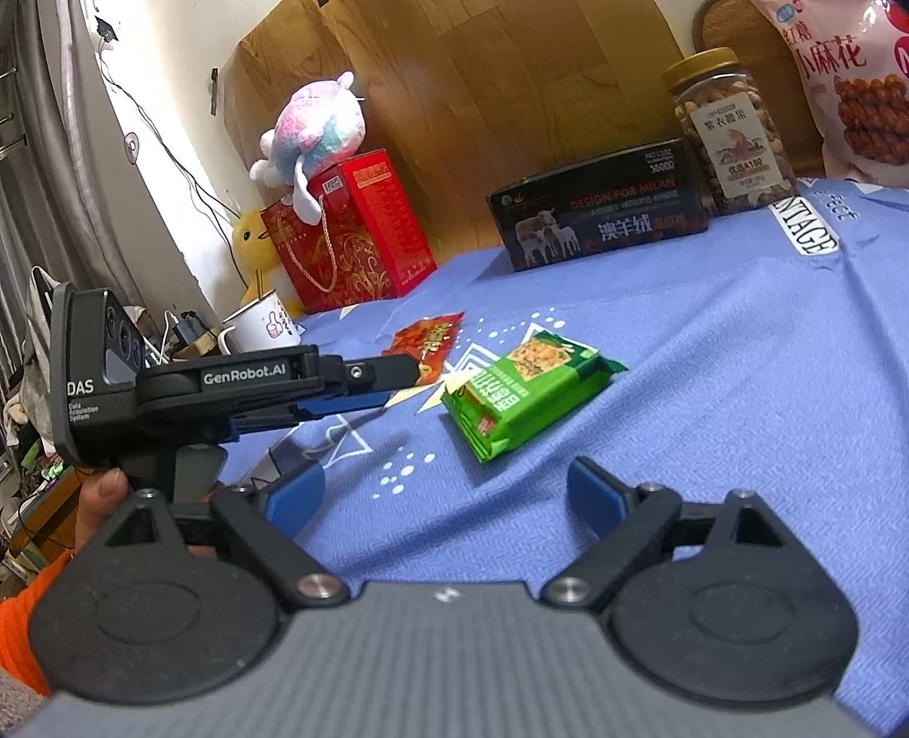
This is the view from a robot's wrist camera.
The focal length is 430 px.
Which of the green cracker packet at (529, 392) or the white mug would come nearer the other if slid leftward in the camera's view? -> the green cracker packet
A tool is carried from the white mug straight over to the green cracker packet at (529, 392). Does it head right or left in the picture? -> right
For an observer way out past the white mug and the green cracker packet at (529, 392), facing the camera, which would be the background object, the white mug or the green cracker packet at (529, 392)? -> the green cracker packet
